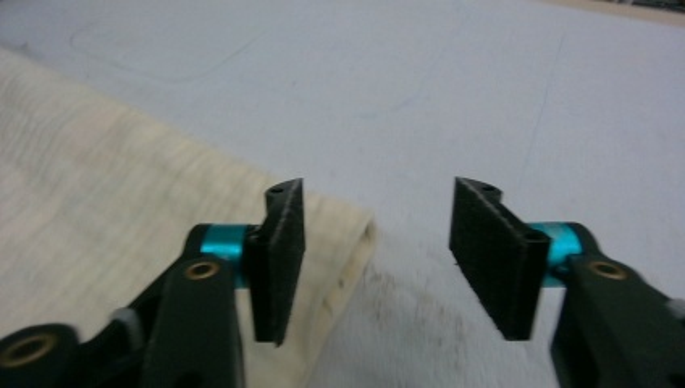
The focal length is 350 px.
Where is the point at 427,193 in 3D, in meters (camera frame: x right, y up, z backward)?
(0.041, 0.000, -0.170)

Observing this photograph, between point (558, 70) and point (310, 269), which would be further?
point (558, 70)

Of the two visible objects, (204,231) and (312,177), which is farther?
(312,177)

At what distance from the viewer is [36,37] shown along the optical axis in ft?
0.926

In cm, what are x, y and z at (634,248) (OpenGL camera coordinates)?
(12.4, -2.3, -14.8)

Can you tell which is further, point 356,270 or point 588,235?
point 356,270

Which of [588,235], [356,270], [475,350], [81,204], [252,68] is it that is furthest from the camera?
[252,68]

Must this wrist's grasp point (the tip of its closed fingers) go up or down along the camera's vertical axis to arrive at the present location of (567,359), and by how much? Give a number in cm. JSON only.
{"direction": "down", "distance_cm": 2.5}

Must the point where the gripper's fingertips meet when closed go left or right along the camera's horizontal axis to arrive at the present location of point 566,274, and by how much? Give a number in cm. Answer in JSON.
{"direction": "right", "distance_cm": 3.6}

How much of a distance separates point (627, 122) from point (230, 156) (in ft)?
0.725

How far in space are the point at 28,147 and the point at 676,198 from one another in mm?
328

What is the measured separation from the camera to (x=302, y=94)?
222 mm

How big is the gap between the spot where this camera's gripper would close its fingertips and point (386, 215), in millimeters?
52

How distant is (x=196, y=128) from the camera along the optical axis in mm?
205

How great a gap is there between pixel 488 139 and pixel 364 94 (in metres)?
0.079

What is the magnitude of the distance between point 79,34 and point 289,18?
0.562 ft

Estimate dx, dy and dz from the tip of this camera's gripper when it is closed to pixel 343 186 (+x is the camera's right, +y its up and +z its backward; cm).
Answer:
(-0.8, 1.0, -6.2)

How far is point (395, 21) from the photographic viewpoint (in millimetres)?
276

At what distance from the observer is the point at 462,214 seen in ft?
0.316

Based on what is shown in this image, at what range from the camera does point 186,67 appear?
24.7cm

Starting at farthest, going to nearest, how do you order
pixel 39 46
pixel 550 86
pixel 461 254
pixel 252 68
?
pixel 39 46 → pixel 252 68 → pixel 550 86 → pixel 461 254

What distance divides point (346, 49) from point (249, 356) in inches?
8.38

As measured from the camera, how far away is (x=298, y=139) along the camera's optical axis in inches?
7.72

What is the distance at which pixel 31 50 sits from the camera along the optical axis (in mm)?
269

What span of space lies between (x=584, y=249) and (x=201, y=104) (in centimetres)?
21.3

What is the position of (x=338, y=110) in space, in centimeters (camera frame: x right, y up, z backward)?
(-0.2, 5.0, -21.1)

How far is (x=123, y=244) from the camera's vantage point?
15.7cm
